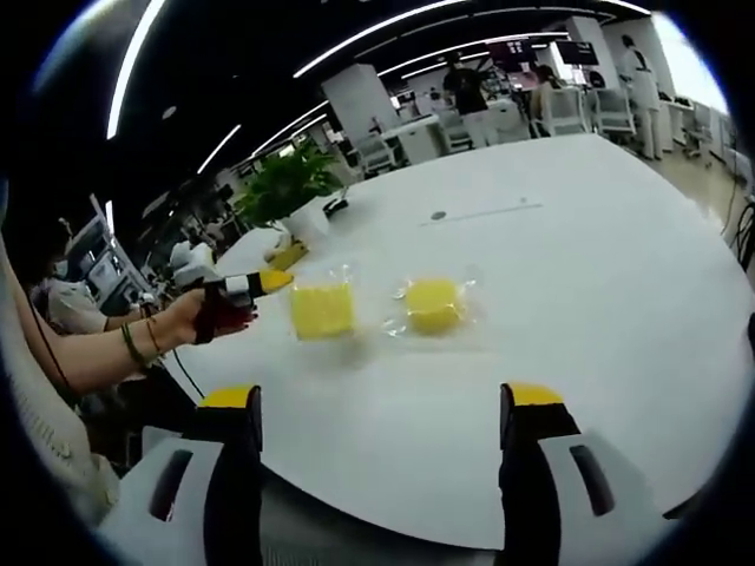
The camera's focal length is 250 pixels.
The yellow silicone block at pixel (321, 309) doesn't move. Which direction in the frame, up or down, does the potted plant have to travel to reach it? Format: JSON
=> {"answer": "down"}
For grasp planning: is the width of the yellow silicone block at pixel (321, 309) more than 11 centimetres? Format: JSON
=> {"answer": false}
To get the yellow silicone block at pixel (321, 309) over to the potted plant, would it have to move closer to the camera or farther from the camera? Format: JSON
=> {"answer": "farther"}
